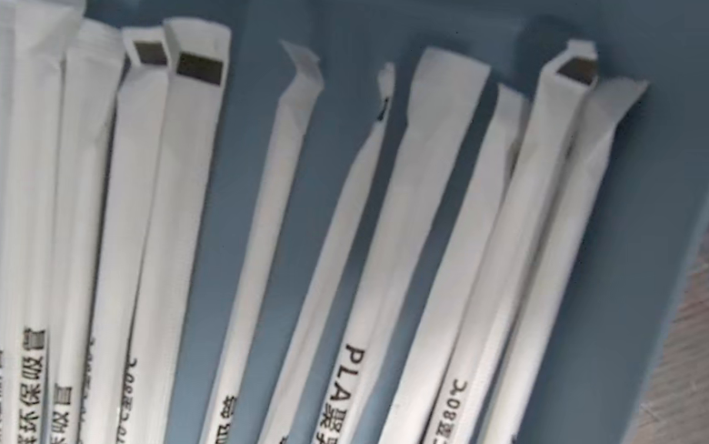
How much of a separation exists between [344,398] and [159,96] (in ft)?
0.257

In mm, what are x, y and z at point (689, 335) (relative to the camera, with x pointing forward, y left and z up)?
(150, -80, -26)

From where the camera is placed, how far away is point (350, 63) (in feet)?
0.470

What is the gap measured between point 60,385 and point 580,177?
0.135 metres

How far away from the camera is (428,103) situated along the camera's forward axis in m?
0.139

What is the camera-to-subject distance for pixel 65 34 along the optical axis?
0.143 meters

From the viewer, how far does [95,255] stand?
149 millimetres

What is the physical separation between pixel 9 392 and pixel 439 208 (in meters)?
0.120

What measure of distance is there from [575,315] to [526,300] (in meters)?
0.013

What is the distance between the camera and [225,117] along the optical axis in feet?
0.479

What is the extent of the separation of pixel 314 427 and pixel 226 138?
7.0 cm

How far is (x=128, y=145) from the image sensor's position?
0.143 meters

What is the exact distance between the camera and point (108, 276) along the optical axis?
0.148 metres

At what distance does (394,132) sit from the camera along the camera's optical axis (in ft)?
0.472

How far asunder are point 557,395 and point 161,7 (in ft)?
0.406

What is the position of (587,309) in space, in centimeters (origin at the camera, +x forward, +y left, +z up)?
(14.2, -5.3, -1.9)

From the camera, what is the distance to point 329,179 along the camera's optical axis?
5.75 inches

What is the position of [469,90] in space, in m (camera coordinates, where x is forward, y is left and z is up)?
(0.140, -0.024, 0.025)
